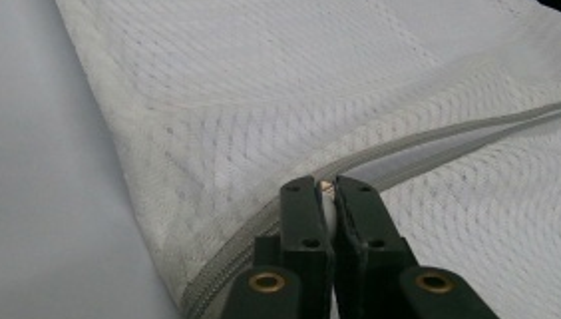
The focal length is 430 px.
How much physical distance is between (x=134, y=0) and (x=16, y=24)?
0.166 feet

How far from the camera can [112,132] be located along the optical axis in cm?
13.2

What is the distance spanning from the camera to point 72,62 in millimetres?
154

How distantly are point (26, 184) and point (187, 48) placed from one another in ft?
0.295

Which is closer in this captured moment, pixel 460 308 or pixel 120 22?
pixel 460 308

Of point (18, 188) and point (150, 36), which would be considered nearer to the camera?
point (18, 188)

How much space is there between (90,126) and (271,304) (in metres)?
0.100

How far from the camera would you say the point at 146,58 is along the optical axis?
0.170 m

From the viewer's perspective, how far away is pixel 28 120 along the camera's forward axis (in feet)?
0.433

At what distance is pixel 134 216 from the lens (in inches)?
4.52

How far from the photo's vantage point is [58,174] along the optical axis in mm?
125

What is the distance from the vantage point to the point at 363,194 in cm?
9.8

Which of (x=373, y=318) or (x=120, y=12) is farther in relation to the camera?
(x=120, y=12)

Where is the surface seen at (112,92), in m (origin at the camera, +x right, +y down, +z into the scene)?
(-0.056, -0.022, 0.146)

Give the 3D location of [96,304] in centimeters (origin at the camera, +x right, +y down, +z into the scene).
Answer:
(-4.6, 3.6, 10.6)

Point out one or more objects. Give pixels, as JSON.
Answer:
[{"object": "zipper", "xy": [458, 130]}]

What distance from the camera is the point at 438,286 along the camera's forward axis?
0.071 metres

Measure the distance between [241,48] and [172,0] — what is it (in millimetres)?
39
